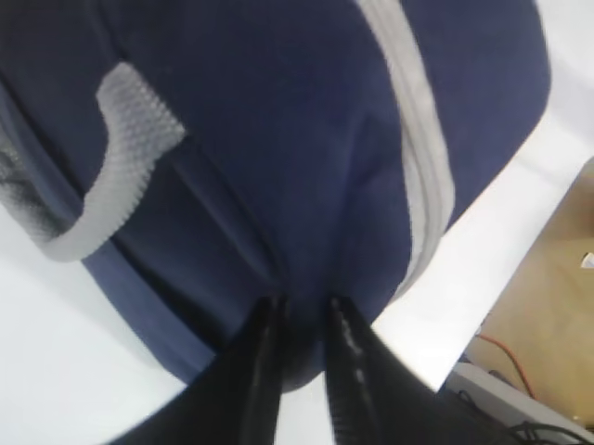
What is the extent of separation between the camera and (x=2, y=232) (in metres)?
0.260

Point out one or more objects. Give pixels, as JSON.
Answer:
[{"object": "navy cloth", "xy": [277, 138]}]

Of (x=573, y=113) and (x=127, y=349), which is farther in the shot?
(x=573, y=113)

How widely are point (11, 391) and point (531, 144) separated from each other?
1.285ft

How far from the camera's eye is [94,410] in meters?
0.252

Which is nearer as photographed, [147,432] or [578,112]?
[147,432]

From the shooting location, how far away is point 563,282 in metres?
1.213

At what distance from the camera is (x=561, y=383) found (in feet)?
3.804

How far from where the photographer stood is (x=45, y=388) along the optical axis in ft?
0.815

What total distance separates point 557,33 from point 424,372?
0.315 m

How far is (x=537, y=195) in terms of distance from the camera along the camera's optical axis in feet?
1.180

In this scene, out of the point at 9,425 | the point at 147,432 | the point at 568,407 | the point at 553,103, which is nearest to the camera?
the point at 147,432

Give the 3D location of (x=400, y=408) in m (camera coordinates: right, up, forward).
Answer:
(0.016, -0.030, 0.070)

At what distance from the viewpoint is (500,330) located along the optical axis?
1.147 metres

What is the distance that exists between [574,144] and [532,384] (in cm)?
96.6

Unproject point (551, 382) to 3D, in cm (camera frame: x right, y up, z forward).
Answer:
(63.7, -43.8, 115.2)

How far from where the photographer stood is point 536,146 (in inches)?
14.58
